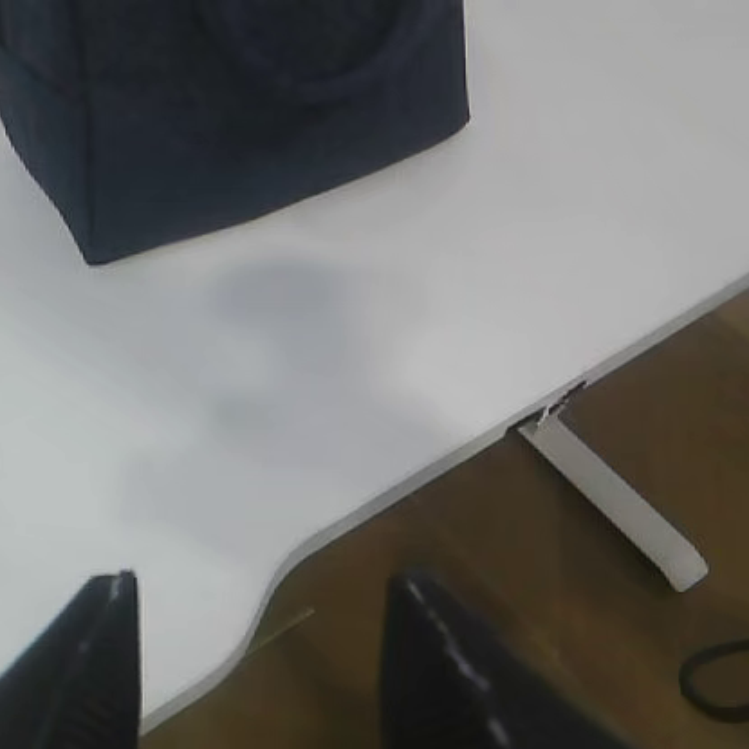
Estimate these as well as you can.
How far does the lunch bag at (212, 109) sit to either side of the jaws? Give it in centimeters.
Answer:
left: 1.8
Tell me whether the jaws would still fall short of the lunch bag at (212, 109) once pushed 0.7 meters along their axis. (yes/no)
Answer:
no
